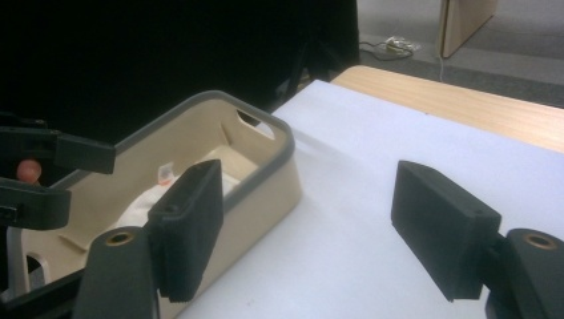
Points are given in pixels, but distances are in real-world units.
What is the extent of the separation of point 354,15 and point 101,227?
1282mm

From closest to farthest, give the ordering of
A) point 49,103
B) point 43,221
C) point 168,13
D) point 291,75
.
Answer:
point 43,221 < point 49,103 < point 168,13 < point 291,75

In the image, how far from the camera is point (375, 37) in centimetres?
196.8

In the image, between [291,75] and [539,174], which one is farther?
[291,75]

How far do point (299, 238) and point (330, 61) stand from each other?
1342 mm

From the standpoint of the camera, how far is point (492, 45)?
1.568 meters

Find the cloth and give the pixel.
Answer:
[142, 196]

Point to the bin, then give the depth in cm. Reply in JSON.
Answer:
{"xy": [266, 176], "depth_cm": 26.3}

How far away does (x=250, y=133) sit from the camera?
37.4cm

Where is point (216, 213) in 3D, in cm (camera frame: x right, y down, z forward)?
(-2.0, 1.7, 9.0)

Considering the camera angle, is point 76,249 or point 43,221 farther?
point 76,249

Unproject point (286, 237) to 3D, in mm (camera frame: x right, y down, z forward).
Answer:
(5, 82, 304)

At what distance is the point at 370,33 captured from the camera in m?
2.031

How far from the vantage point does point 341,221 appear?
0.300 meters

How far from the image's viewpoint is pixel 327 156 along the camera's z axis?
0.370m

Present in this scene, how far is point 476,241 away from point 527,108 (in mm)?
412

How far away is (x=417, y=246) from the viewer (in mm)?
85

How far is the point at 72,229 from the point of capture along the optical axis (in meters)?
0.347
